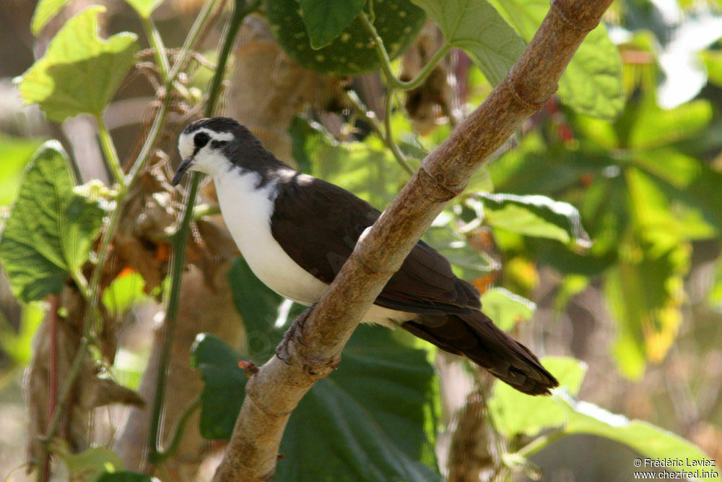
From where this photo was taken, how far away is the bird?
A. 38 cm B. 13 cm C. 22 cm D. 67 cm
D
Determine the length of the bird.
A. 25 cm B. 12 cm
A
